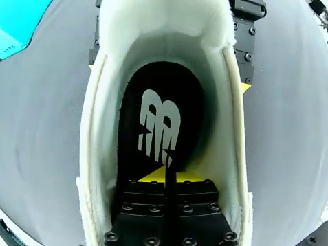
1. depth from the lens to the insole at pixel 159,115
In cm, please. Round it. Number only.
10
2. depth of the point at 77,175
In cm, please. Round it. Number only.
14
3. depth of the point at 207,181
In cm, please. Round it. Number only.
8
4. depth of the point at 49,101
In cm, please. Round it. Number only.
14
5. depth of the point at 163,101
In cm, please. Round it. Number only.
10
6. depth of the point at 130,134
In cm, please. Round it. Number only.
10
